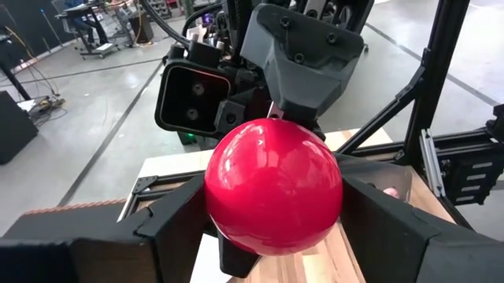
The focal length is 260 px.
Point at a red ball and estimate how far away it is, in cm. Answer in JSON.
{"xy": [273, 184], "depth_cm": 8.8}
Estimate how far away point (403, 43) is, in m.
3.563
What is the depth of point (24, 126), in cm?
313.2
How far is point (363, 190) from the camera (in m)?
0.089
